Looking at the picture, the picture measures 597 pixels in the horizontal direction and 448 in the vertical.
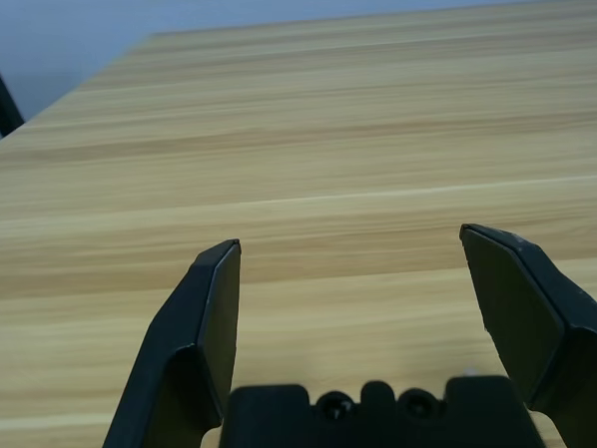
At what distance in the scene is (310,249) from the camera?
0.765 feet

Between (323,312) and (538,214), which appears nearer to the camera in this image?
(323,312)

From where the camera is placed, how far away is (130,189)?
11.88 inches

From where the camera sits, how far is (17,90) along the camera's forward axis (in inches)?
29.80

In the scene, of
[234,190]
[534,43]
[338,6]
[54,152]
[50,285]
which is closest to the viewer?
[50,285]

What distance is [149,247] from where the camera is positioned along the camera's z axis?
0.801 feet

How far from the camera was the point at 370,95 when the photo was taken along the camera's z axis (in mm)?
423

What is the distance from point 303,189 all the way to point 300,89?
0.21 m

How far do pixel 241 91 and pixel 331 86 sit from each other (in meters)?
0.10

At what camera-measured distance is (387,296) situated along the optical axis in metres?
0.20

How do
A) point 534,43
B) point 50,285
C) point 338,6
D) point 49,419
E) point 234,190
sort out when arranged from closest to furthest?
point 49,419 → point 50,285 → point 234,190 → point 534,43 → point 338,6

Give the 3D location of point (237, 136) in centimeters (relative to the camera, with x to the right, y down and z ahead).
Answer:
(-5.6, -8.1, 36.5)

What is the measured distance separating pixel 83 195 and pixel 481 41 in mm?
540

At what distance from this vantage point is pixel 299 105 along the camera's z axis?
1.359ft

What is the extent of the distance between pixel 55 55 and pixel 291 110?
570mm

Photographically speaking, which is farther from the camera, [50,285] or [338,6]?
[338,6]

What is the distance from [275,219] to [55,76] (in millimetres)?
706

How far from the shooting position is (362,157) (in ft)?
1.04

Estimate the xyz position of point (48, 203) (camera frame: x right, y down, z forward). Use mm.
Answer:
(-186, -16, 295)

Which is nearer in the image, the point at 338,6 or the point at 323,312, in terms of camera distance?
the point at 323,312

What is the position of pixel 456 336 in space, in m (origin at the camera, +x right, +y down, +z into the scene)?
(0.072, 0.051, 0.177)

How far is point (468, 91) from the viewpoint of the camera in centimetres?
41.4

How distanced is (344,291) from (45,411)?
0.465 feet
